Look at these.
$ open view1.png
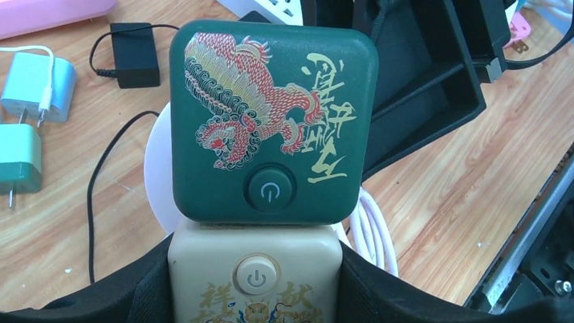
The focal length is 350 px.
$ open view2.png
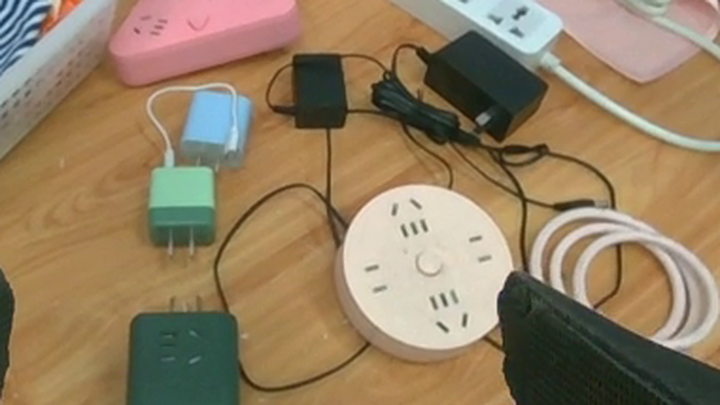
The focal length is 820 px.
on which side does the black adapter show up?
right
